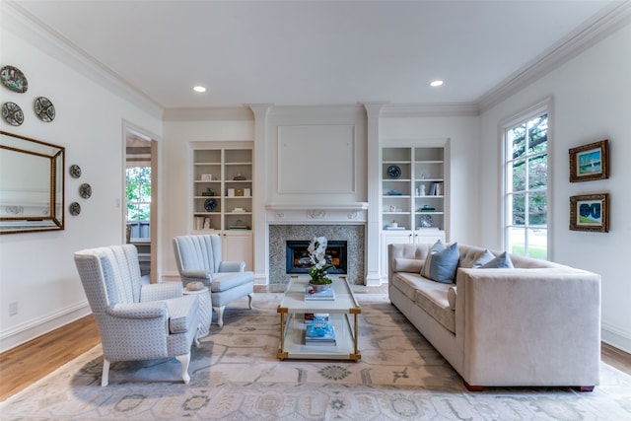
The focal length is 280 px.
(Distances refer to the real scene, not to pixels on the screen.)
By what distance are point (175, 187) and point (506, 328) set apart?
4941 millimetres

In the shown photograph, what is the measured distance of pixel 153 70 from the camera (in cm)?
352

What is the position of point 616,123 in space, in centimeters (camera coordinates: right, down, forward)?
(268, -77, 252)

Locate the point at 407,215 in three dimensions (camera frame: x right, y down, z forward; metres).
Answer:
(1.66, 0.09, 5.12)

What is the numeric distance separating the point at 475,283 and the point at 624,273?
177 centimetres

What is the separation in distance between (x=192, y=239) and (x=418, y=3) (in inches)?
131

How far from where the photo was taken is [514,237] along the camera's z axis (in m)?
4.07

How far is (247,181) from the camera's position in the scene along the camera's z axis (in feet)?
16.6

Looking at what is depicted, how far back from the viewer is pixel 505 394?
1.84 meters

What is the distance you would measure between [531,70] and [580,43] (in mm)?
643

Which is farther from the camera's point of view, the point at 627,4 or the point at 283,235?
the point at 283,235

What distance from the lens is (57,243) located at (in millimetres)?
2914

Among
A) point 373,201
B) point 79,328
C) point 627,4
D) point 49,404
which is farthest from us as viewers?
point 373,201

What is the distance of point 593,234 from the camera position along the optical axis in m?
2.73

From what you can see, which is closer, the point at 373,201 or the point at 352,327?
the point at 352,327

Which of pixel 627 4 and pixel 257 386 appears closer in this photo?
pixel 257 386

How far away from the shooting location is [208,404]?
1742 mm

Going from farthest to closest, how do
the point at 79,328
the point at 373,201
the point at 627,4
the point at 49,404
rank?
the point at 373,201 → the point at 79,328 → the point at 627,4 → the point at 49,404

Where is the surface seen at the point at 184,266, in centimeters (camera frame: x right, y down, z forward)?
(-148, 64, 322)

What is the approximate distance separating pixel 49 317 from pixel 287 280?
2956mm

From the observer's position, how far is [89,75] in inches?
131

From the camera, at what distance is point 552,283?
1.79 metres

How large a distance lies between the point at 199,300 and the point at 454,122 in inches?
184
